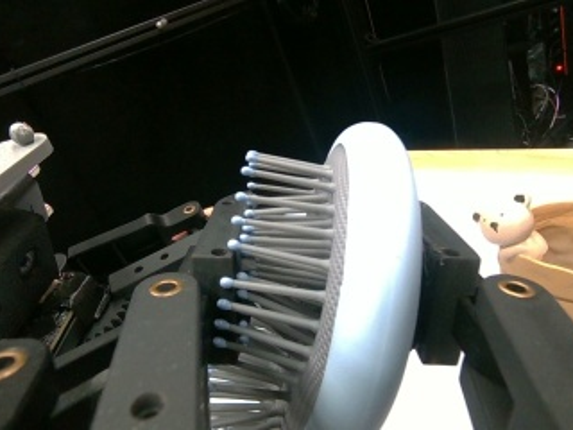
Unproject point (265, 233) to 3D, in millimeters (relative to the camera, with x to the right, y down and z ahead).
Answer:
(-5, 4, 90)

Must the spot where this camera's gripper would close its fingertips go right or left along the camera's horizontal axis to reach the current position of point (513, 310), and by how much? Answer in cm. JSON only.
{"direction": "right", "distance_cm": 3.0}

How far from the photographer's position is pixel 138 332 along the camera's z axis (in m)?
0.062

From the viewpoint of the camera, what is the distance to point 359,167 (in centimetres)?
8.2

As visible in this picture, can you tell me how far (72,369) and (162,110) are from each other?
116.4cm

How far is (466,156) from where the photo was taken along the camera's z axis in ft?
1.753

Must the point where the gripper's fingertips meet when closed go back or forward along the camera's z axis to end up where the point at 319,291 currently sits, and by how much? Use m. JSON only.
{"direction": "back", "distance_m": 0.029}

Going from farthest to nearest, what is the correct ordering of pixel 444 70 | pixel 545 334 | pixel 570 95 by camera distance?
1. pixel 570 95
2. pixel 444 70
3. pixel 545 334

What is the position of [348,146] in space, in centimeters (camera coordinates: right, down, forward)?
(1.4, -1.6, 8.9)

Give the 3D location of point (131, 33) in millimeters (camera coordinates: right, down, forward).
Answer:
(-401, -472, 1004)

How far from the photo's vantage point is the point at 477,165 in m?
0.499

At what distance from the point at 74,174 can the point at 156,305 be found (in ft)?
3.733

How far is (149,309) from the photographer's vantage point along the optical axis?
0.069 meters

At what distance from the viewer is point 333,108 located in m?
1.476

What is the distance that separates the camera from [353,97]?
1.493 meters

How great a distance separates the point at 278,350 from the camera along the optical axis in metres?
0.081

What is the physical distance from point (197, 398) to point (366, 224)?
41mm

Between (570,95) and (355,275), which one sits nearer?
(355,275)

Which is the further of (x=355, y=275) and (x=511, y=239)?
(x=511, y=239)

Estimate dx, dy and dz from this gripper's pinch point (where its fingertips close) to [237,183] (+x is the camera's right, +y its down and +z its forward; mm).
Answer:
(-174, -112, 1198)

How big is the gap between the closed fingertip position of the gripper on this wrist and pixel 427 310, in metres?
0.039

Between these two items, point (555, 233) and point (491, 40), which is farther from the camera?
point (491, 40)

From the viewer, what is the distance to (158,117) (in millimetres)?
1135

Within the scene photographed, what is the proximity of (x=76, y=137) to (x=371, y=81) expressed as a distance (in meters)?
0.992

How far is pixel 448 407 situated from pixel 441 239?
0.196 metres

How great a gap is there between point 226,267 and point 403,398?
218 mm

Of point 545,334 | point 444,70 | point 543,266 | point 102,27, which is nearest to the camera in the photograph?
point 545,334
